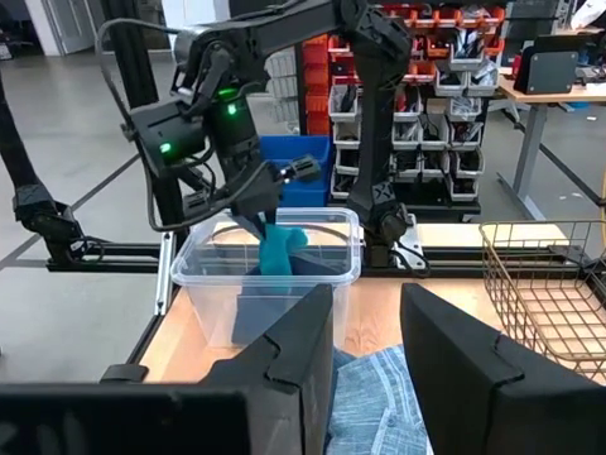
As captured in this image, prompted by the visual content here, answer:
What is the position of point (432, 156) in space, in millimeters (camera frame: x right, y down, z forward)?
(748, -410, 2307)

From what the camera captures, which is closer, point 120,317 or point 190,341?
point 190,341

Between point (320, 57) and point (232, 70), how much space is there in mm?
2240

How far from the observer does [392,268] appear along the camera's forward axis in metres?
0.734

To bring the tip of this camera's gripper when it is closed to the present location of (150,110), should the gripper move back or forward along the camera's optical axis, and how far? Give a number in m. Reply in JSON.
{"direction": "forward", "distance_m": 0.328}

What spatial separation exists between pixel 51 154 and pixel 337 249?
3751 millimetres

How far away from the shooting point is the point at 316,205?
92.38 inches

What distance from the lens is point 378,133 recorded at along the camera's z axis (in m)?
0.617

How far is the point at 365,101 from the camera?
0.601m

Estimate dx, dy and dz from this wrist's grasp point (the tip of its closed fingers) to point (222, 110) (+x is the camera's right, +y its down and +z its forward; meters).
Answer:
(-0.105, -0.149, 0.351)

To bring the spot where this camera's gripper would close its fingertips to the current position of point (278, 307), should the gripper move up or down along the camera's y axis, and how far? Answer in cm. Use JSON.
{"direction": "down", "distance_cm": 9.1}

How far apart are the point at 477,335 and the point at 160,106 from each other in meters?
0.437

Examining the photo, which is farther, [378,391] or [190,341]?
[190,341]

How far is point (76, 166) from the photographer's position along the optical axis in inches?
132.94

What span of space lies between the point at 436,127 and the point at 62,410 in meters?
2.410

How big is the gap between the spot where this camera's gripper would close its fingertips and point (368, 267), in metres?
0.646

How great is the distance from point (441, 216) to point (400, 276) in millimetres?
1794

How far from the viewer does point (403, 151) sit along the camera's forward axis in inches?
90.46

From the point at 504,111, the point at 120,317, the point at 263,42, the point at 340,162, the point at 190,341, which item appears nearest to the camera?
the point at 263,42

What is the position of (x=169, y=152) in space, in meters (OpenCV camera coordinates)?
(-0.142, -0.080, 0.444)

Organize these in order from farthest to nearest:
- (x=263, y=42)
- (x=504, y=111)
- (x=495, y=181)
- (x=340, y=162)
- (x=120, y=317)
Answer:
1. (x=504, y=111)
2. (x=495, y=181)
3. (x=340, y=162)
4. (x=120, y=317)
5. (x=263, y=42)

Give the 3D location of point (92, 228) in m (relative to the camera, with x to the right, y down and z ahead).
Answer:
(-1.319, 0.005, 2.629)

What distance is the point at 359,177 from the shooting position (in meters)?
0.667

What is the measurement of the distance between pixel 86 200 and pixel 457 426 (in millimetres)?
3233

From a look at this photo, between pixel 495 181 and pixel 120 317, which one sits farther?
pixel 495 181

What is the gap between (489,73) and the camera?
202.1 centimetres

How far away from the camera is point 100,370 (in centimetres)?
164.8
